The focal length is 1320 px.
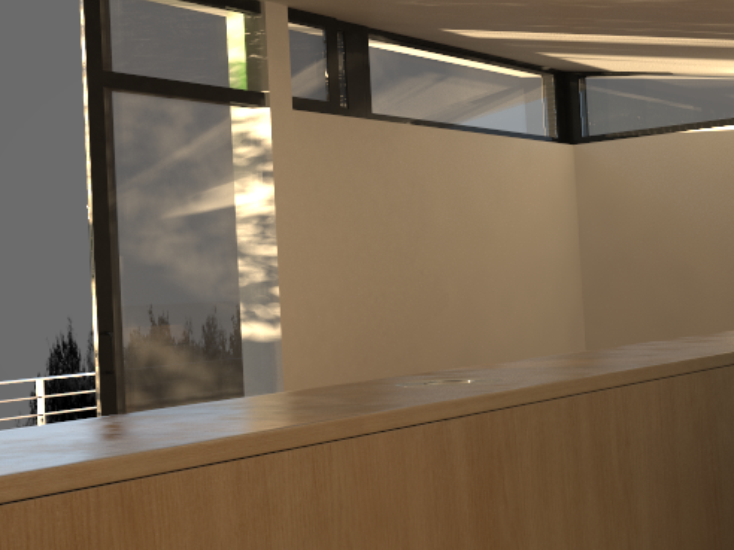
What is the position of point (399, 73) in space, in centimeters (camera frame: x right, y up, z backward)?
(17, 108, -706)

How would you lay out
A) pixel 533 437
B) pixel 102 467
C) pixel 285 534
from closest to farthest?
pixel 102 467, pixel 285 534, pixel 533 437

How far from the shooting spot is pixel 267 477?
47.9 inches

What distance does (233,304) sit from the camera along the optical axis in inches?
229

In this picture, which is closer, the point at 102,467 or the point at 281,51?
the point at 102,467

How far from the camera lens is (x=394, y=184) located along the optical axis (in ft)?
22.3

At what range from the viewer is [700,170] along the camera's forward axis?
7942mm

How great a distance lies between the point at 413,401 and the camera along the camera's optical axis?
1.47m

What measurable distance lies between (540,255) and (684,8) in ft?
9.31

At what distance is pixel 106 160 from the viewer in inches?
206

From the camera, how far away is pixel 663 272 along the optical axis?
8100 mm

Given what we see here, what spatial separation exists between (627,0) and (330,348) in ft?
7.07

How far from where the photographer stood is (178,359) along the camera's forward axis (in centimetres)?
552

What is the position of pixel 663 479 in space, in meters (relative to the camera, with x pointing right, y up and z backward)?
(0.42, -0.29, -1.90)

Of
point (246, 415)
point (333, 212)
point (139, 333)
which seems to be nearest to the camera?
point (246, 415)

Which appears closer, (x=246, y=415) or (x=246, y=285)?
(x=246, y=415)

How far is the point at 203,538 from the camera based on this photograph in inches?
45.1

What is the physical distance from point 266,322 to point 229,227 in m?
0.49

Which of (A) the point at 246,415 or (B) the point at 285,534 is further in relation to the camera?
(A) the point at 246,415

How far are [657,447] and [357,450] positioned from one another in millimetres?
708

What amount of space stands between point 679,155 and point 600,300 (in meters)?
1.03

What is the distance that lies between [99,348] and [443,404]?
3.88 metres

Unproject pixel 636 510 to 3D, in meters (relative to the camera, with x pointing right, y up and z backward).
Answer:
(0.37, -0.32, -1.83)
